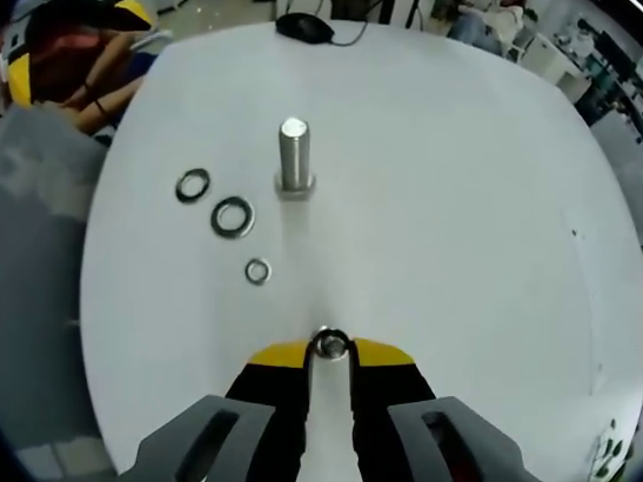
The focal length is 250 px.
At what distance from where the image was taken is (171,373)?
0.142 m

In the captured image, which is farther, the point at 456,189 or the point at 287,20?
the point at 287,20

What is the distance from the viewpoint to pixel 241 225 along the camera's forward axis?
0.610ft

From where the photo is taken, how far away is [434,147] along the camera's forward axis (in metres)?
0.231

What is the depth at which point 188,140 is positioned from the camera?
0.704 ft

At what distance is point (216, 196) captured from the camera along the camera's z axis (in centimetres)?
19.4

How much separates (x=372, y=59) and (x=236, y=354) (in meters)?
0.391

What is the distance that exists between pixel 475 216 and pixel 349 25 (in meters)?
0.418

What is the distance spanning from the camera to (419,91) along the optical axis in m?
0.268

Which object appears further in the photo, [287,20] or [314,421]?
[287,20]

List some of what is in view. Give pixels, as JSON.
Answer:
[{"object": "small bolt", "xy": [330, 346]}]

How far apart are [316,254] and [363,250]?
0.035 m

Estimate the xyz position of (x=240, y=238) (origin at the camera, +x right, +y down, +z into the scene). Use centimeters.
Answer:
(-6.2, -0.2, 18.3)

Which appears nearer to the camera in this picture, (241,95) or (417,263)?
(417,263)

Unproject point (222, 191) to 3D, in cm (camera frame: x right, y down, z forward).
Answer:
(-8.3, -4.2, 19.6)

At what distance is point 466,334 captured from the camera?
0.547 feet

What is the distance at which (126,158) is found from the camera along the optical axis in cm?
20.5

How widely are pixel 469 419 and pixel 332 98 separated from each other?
0.951 feet
